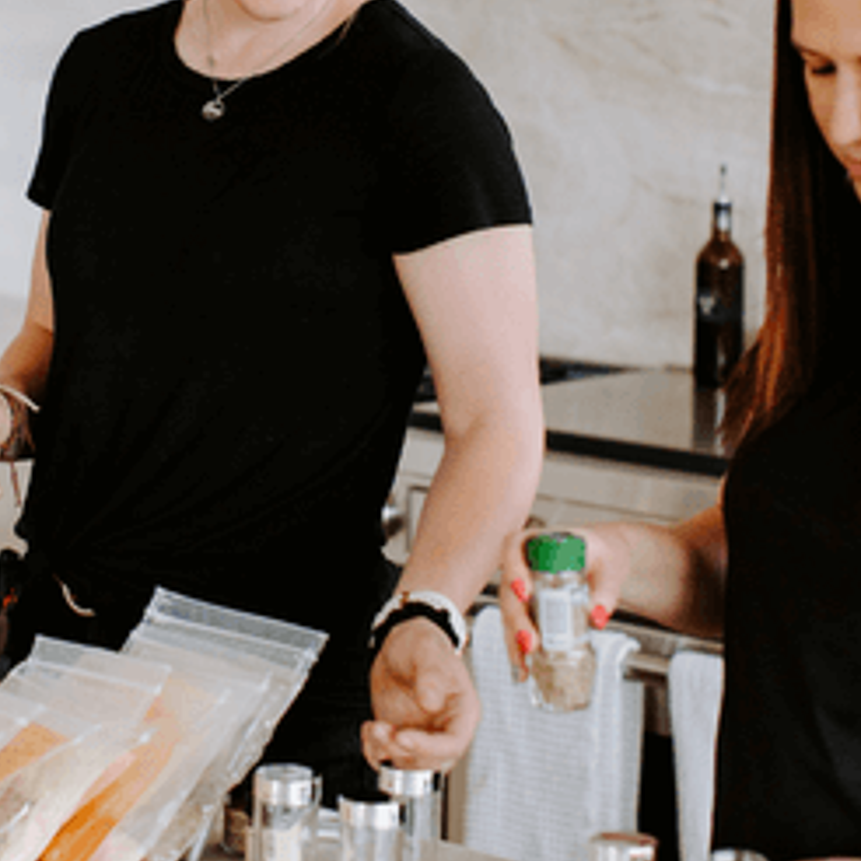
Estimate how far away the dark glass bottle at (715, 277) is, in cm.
307.8
